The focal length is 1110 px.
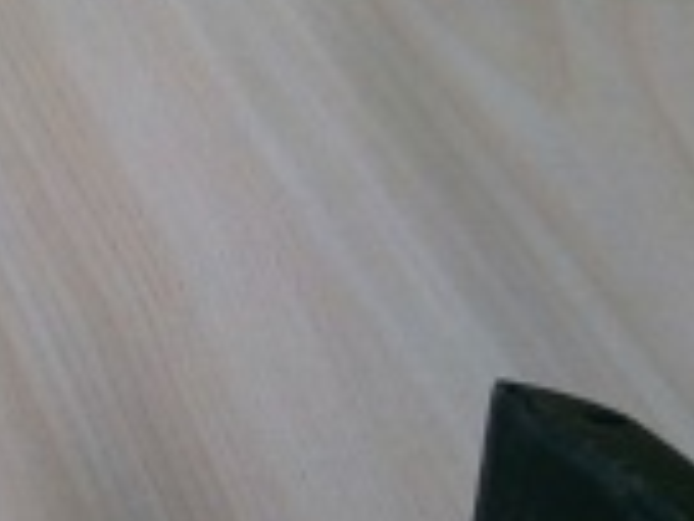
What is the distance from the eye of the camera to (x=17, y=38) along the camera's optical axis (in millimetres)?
196

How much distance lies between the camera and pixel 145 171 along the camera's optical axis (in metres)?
0.191

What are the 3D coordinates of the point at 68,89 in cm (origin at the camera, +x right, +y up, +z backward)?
(-4.9, 3.1, -19.4)

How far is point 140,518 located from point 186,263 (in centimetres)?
4.4

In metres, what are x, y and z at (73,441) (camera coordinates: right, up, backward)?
(-0.043, -0.029, -0.171)

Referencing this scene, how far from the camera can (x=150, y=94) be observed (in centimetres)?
19.7

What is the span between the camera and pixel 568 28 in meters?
0.215

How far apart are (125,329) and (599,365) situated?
0.076 m

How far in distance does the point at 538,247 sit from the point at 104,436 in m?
0.079

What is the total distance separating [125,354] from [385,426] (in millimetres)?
43

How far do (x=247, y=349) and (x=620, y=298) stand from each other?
61 mm

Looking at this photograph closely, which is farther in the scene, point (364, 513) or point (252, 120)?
point (252, 120)

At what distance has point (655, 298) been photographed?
19.8 centimetres

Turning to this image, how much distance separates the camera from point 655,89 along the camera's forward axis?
0.214m

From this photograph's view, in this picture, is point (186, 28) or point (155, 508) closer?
point (155, 508)

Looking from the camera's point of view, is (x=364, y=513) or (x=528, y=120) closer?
(x=364, y=513)

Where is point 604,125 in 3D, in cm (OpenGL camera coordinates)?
(4.2, 2.2, -20.9)

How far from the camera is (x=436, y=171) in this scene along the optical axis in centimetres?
20.0

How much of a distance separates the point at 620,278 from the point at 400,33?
5.7 cm

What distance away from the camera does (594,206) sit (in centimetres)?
20.3

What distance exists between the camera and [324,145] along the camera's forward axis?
0.199 metres
